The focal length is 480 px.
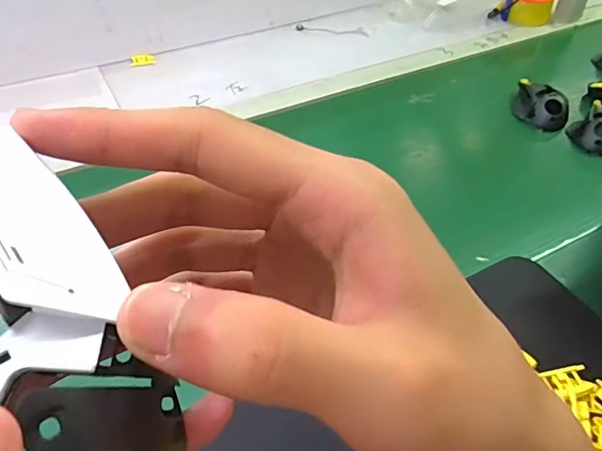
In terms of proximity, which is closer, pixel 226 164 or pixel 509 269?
pixel 226 164

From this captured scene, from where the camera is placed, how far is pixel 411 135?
4.384 ft

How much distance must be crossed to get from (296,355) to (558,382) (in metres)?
0.412

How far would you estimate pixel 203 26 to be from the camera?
901mm

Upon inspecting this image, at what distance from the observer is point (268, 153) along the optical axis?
4.95 inches

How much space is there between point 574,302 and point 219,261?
448 mm

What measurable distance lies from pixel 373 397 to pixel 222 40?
915mm

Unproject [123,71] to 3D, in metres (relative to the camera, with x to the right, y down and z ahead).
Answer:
(-0.311, -0.269, 0.829)

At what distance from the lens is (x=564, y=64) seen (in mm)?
1001

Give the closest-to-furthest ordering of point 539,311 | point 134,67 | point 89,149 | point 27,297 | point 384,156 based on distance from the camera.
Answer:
point 27,297, point 89,149, point 539,311, point 134,67, point 384,156

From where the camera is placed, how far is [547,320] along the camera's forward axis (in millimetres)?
513

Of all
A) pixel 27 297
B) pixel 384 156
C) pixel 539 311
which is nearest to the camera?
pixel 27 297

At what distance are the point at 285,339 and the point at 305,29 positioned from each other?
0.964 m

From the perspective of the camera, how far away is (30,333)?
0.092m

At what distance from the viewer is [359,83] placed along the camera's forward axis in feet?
2.703

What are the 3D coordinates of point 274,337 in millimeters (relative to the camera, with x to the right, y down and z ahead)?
(-5, 21, 92)

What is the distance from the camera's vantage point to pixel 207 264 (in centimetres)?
16.7

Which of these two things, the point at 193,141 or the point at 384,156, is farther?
the point at 384,156

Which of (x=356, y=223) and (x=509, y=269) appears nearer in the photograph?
(x=356, y=223)

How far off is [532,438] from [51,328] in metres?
0.128

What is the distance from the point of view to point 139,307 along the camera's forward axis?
0.093 m

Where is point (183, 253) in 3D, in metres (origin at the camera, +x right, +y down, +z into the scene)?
(-0.040, 0.009, 0.164)

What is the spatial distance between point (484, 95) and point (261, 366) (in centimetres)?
119.3
